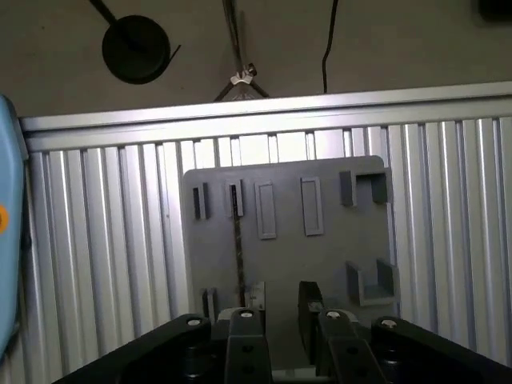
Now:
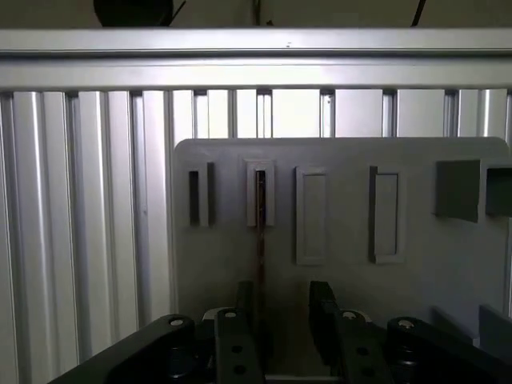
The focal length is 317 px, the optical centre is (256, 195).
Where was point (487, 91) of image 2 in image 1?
[369, 128]
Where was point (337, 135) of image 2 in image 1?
[279, 161]
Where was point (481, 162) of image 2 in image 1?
[351, 172]
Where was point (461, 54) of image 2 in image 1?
[350, 107]
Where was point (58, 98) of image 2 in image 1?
[113, 151]
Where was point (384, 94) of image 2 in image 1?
[306, 134]
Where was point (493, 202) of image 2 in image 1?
[374, 193]
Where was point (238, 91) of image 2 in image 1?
[219, 139]
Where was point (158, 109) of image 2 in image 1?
[172, 153]
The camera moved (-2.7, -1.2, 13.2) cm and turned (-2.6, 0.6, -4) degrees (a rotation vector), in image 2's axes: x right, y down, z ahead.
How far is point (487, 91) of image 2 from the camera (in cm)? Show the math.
Match in image 1: (369, 128)
Lens distortion: small
Corrected for the turn = (369, 128) rotated by (2.6, -0.6, 4) degrees = (371, 121)
Disparity in x = 371 - 487 = -116 px
Pixels from centre = 371 - 256 = 115 px
Depth = (focal length * move right - pixels from centre * move ahead) / disparity = (317 * (-2.7) - 115 * 13.2) / (-116) = (-855.9 - 1518) / (-116) = -2373.9 / (-116) = 20.5 cm
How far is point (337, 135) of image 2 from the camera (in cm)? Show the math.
Match in image 1: (279, 161)
Lens distortion: small
Corrected for the turn = (279, 161) rotated by (2.6, -0.6, 4) degrees = (279, 148)
Disparity in x = 279 - 337 = -58 px
Pixels from centre = 279 - 256 = 23 px
Depth = (focal length * move right - pixels from centre * move ahead) / disparity = (317 * (-2.7) - 23 * 13.2) / (-58) = (-855.9 - 303.6) / (-58) = -1159.5 / (-58) = 20.0 cm
